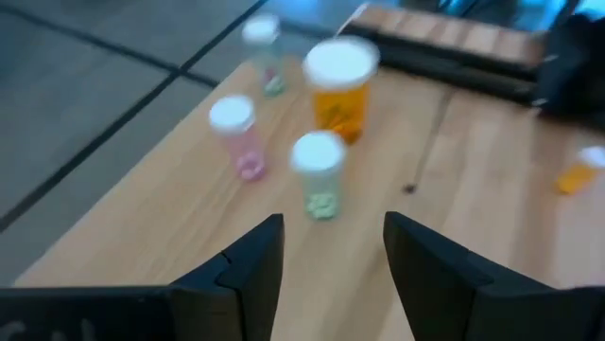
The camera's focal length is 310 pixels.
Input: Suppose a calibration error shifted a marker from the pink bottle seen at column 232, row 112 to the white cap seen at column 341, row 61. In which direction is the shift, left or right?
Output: right
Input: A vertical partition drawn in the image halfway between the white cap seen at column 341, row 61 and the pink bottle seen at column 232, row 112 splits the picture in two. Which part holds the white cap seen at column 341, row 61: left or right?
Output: right
